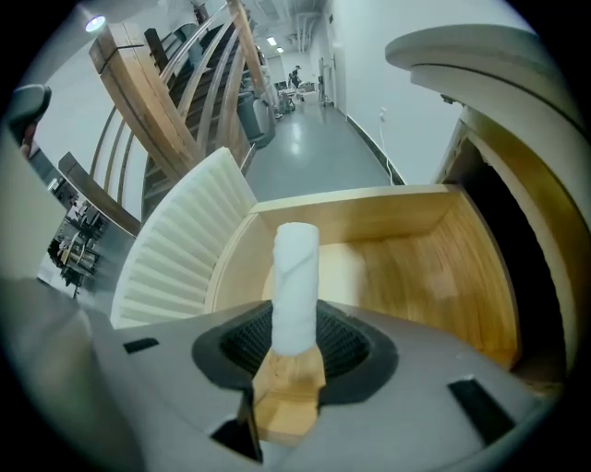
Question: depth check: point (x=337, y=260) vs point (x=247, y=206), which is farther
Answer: point (x=337, y=260)

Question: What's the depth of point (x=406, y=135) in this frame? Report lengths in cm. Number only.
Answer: 65.4

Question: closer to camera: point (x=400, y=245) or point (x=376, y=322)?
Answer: point (x=376, y=322)

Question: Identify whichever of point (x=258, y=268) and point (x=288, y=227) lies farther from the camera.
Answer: point (x=258, y=268)

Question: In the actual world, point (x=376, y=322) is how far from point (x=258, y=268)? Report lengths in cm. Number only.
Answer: 15.7

